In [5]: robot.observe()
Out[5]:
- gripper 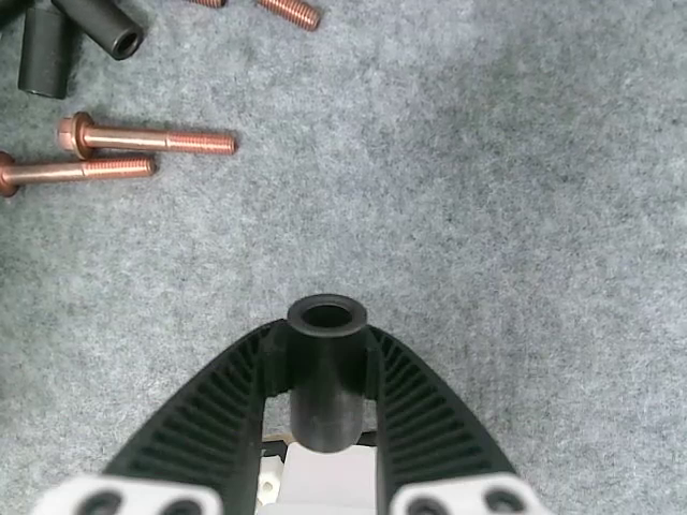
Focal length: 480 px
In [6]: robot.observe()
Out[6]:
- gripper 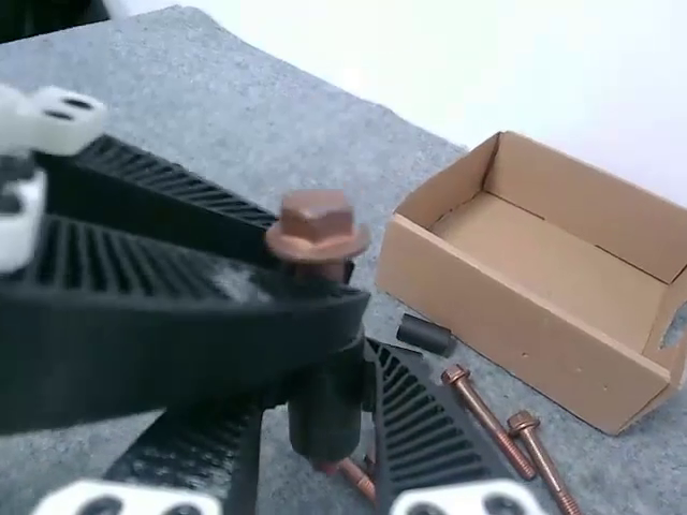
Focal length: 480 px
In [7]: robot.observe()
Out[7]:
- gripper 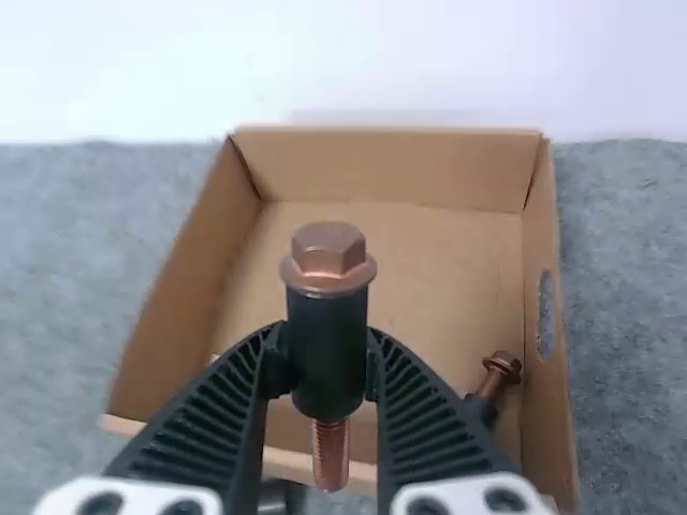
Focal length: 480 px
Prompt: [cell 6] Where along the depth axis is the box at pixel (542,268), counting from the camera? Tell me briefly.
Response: Roughly 40.6 centimeters from the viewpoint.

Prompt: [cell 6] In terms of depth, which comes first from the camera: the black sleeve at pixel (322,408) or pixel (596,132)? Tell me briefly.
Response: The black sleeve at pixel (322,408), it seems.

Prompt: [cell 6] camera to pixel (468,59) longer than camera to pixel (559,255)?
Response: Yes

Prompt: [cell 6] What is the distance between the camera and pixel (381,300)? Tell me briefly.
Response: About 35.8 centimeters from the camera.

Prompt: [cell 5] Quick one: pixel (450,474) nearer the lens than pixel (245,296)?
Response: Yes

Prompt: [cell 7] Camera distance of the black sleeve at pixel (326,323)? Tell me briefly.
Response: The black sleeve at pixel (326,323) sits about 10.3 centimeters away.

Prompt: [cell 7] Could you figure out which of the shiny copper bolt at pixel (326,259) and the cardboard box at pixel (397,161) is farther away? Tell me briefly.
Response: The cardboard box is farther.

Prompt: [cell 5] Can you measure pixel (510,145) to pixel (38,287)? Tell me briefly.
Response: Around 23.8 centimeters, point to point.

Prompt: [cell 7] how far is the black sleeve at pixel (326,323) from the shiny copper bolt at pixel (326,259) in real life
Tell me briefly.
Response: Roughly 1.5 centimeters.

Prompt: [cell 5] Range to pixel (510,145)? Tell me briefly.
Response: About 22.8 centimeters from the camera.

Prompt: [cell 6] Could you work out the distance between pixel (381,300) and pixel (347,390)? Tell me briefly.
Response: Estimated: 24.0 centimeters.

